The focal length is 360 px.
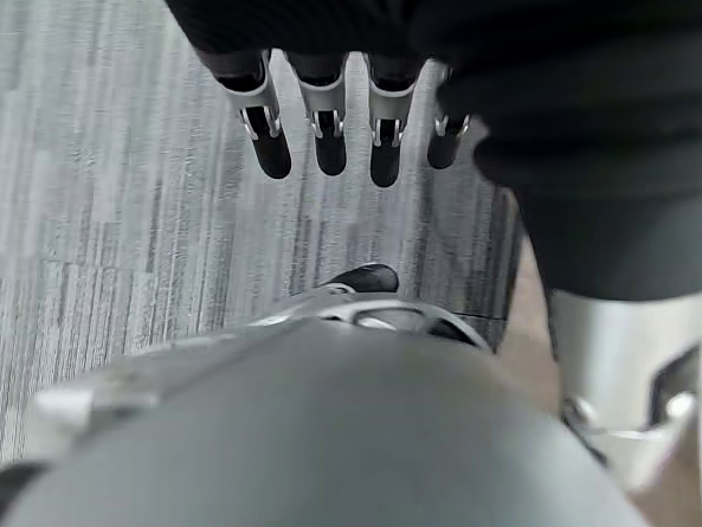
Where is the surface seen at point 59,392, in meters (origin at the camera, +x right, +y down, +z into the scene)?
(-0.074, 0.033, 0.090)

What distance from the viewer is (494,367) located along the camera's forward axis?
0.313 ft

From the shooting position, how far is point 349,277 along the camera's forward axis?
0.54 metres

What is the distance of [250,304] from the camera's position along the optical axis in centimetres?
58.8

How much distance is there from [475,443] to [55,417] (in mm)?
96

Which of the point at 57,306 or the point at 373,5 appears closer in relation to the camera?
the point at 373,5

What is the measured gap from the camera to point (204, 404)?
3.08 inches

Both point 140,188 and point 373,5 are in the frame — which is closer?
point 373,5

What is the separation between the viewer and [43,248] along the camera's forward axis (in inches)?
22.84

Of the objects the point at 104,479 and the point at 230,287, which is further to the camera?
the point at 230,287

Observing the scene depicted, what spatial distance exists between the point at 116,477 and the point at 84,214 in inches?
25.80

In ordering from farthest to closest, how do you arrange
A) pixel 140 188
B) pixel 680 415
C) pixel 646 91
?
1. pixel 140 188
2. pixel 680 415
3. pixel 646 91

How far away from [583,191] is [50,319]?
0.76 m

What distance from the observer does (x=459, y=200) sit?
1.943ft

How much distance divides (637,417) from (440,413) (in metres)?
0.04

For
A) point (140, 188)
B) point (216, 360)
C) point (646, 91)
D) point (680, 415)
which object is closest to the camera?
point (646, 91)

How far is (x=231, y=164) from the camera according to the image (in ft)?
1.91

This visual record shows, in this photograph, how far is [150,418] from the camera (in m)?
0.07

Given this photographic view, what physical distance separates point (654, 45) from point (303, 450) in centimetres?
7.9

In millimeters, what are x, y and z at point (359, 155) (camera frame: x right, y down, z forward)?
(13, -175, 585)

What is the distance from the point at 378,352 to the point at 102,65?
706 millimetres

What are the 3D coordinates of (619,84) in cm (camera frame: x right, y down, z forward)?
(3.4, -2.2, 4.5)

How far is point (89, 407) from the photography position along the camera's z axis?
0.270 ft
